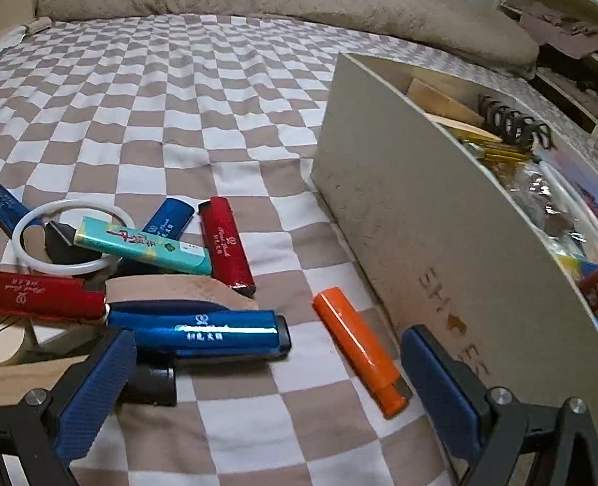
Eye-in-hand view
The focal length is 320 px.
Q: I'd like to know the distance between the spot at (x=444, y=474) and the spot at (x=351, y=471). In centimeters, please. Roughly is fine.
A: It comes to 6 cm.
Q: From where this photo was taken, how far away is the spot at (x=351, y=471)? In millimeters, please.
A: About 122 mm from the camera.
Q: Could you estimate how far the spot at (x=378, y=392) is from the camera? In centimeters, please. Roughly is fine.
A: That's 15 cm.
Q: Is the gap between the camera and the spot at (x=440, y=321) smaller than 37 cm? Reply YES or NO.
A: YES.
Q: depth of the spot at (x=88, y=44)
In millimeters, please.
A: Its depth is about 406 mm.
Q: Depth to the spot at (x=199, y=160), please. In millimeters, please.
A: 254 mm, roughly.
